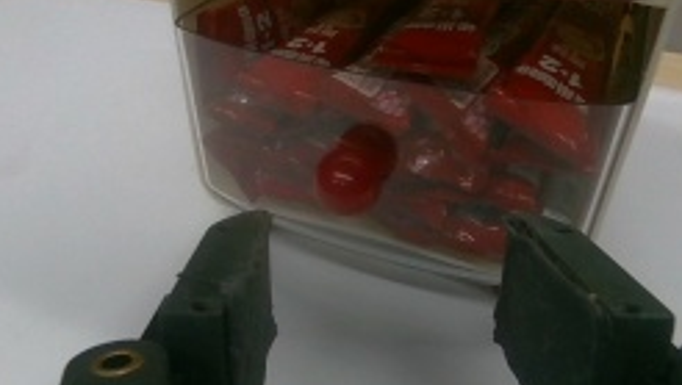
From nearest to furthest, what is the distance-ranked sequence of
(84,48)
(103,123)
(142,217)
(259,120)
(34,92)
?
(259,120), (142,217), (103,123), (34,92), (84,48)

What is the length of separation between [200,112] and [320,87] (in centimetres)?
4.2

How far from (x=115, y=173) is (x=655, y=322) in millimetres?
226

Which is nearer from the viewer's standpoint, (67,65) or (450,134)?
(450,134)

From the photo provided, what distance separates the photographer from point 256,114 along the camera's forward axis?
0.18m

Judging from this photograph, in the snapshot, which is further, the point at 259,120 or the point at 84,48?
the point at 84,48

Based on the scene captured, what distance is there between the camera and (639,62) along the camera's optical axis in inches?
5.18

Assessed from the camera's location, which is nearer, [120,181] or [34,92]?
[120,181]

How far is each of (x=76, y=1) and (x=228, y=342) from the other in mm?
394

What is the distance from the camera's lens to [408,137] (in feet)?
0.53

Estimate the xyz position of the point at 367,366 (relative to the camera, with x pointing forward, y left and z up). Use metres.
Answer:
(0.175, -0.008, -0.051)

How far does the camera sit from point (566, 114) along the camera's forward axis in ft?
0.48

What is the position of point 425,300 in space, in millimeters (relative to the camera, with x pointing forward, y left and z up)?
(195, -27, -35)

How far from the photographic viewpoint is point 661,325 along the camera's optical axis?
71 millimetres

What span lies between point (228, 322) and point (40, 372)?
0.13 m

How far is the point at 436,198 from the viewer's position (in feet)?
0.55

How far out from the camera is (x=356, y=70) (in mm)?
163

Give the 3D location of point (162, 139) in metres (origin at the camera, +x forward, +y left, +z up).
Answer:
(0.271, 0.080, 0.024)

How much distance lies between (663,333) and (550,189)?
0.292ft

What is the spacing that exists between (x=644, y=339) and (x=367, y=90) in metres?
0.10

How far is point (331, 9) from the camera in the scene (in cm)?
21.1

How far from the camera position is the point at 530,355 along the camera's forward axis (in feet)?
0.29

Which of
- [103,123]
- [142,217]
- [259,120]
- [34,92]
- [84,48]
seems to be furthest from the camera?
[84,48]
